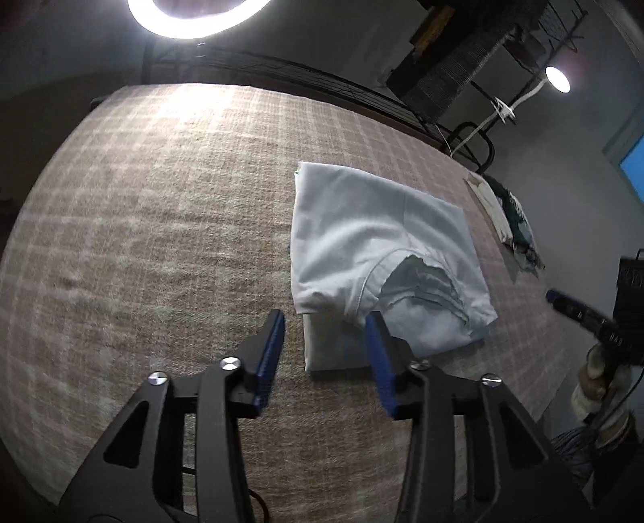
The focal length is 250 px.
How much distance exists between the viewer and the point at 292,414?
0.152 meters

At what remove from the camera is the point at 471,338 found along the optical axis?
0.245 meters

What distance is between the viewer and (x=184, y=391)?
6.4 cm

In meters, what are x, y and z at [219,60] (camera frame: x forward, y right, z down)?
(0.615, -0.366, -0.680)

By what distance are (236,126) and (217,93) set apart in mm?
123

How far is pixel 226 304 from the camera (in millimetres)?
178

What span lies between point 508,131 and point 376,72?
890mm

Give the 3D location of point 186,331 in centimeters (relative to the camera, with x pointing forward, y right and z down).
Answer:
(15.6, -10.0, 5.6)

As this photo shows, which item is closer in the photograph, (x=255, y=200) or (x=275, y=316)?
(x=275, y=316)

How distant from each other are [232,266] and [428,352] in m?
0.198

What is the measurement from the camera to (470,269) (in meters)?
0.299

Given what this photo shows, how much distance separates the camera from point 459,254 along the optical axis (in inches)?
11.94

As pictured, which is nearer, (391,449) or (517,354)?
(391,449)

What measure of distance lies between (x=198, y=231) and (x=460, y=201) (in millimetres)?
454

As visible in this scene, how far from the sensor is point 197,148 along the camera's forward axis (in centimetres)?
24.9

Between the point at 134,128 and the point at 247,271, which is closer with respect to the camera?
the point at 247,271

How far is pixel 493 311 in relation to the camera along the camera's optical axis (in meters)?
0.272
